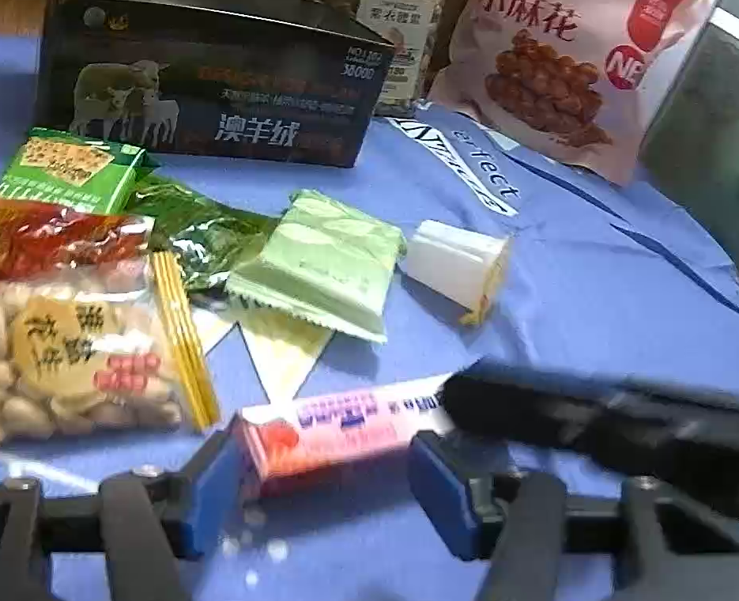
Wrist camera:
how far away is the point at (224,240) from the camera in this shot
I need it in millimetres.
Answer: Estimated at 236 mm.
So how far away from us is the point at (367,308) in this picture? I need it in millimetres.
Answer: Around 227 mm.
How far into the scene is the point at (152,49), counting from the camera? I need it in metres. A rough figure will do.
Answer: The camera is 0.26 m from the point at (152,49).
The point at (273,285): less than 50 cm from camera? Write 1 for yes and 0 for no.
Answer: 1
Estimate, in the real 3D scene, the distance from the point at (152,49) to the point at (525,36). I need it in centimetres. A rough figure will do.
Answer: Roughly 35 cm.
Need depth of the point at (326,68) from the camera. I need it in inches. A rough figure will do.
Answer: That's 12 in.
